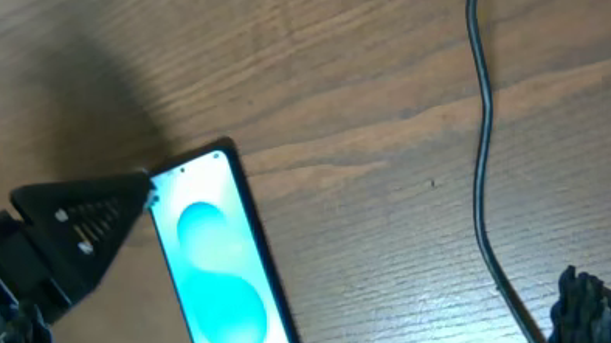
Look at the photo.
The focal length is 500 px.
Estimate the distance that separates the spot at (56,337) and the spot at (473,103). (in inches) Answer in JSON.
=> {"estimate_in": 14.3}
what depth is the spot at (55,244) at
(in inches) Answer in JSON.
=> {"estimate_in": 9.9}
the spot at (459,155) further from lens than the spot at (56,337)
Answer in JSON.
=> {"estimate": false}
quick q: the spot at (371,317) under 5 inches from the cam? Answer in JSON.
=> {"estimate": false}
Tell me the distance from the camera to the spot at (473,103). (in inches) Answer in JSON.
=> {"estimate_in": 10.3}
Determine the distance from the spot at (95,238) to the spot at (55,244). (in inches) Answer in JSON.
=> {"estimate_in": 1.0}
